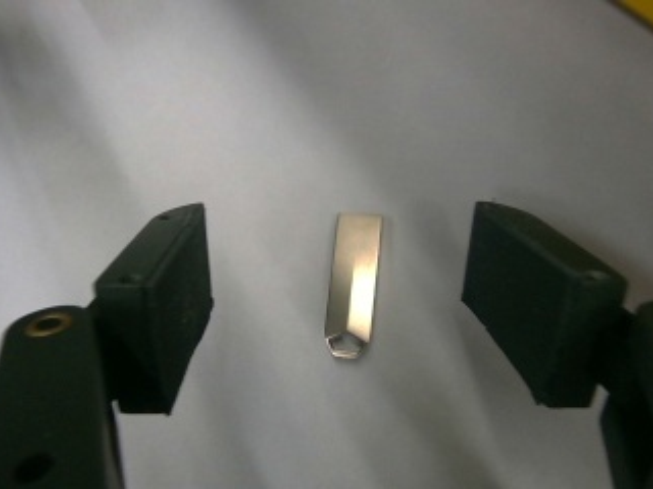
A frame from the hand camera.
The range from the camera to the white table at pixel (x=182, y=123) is 14.9 cm.
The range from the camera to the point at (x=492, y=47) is 13.2 cm.
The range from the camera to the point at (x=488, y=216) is 9.2 cm.
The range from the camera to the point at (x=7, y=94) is 17.2 cm.
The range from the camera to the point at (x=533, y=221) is 8.9 cm.
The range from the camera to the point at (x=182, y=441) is 12.0 cm.
